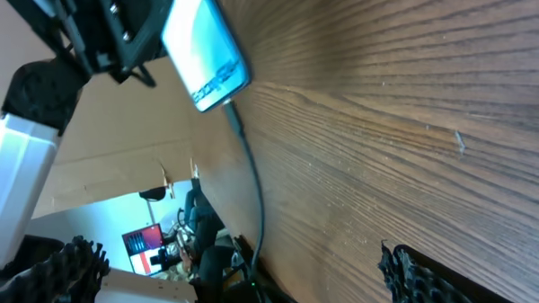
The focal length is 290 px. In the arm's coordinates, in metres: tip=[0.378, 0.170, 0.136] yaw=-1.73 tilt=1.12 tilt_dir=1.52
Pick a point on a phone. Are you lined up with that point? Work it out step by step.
Phone: pixel (198, 40)
Spot straight below the gripper: (506, 158)
Offset right in the image ~ -0.133 m
Offset up in the image ~ 0.046 m
Image right, in the arm's axes = (cos(yaw), sin(yaw)) = (cos(-1.73), sin(-1.73)) = (-0.159, -0.987)
Image up, in the arm's axes = (-sin(yaw), cos(yaw)) = (0.987, -0.159)
Move = offset right * image right + offset up * image up = -0.133 * (-0.159, -0.987) + 0.046 * (0.987, -0.159) = (0.067, 0.124) m
Goal = tip + move = (0.378, 0.170) + (0.067, 0.124) = (0.445, 0.294) m
Distance to move = sqrt(0.067**2 + 0.124**2) = 0.141 m
Lined up (within 0.02 m)? 0.141 >= 0.02, so no
